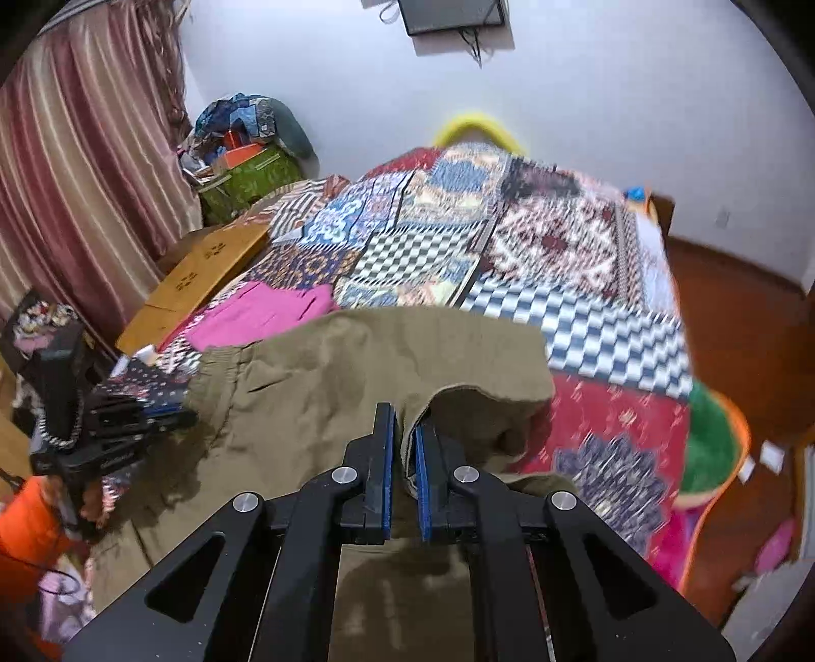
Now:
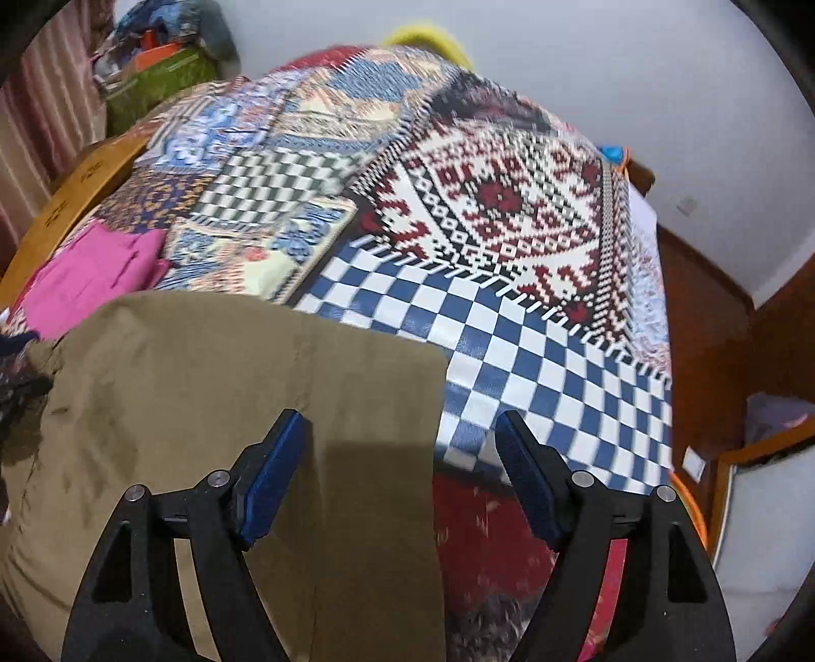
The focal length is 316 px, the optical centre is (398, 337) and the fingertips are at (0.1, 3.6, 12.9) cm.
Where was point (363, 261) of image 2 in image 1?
[489, 285]
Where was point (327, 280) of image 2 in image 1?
[472, 295]
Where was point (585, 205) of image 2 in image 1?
[606, 236]
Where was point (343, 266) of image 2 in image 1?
[479, 287]
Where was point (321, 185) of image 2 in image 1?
[445, 252]
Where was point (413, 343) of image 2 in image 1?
[523, 318]
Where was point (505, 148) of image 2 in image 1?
[553, 212]
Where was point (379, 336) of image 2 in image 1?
[506, 317]
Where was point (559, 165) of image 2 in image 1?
[587, 216]
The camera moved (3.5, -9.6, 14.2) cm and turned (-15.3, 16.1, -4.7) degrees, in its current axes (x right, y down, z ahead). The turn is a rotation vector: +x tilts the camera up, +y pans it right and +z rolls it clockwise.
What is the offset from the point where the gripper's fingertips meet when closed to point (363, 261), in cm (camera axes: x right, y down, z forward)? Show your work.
Match in image 1: (489, 285)
Lens distortion: small
Without the rotation = (489, 285) rotated by (15.3, -16.1, 4.7) degrees = (409, 201)
Disparity in y = 201 − 261 = -60 px
Pixels from centre = 201 − 337 = -136 px
Depth = (focal length × move down − pixels from centre × move ahead) ÷ disparity = (316 × (-9.6) − (-136) × 14.2) ÷ (-60) = (-3033.6 − (-1931.2)) ÷ (-60) = -1102.4 ÷ (-60) = 18.4 cm
Right of the camera = (x − centre x) × depth ÷ focal length = (363 − 398) × 18.4 ÷ 316 = -2.0 cm
Down from the camera = (y − centre y) × depth ÷ focal length = (261 − 337) × 18.4 ÷ 316 = -4.4 cm
From the fingertips = (right, down, depth) − fingertips = (-2.0, -4.4, 18.4) − (0.1, 3.6, 12.9) = (-2.1, -8.0, 5.5) cm
Between the fingers? no
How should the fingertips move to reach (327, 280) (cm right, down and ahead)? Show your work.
Match in image 1: (472, 295)
Lens distortion: small
Without the rotation = (472, 295) rotated by (15.3, -16.1, 4.7) degrees = (390, 209)
Disparity in y = 209 − 280 = -71 px
Pixels from centre = 209 − 337 = -128 px
Depth = (focal length × move down − pixels from centre × move ahead) ÷ disparity = (316 × (-9.6) − (-128) × 14.2) ÷ (-71) = (-3033.6 − (-1817.6)) ÷ (-71) = -1216 ÷ (-71) = 17.1 cm
Right of the camera = (x − centre x) × depth ÷ focal length = (327 − 398) × 17.1 ÷ 316 = -3.8 cm
Down from the camera = (y − centre y) × depth ÷ focal length = (280 − 337) × 17.1 ÷ 316 = -3.1 cm
From the fingertips = (right, down, depth) − fingertips = (-3.8, -3.1, 17.1) − (0.1, 3.6, 12.9) = (-3.9, -6.7, 4.2) cm
Between the fingers? no
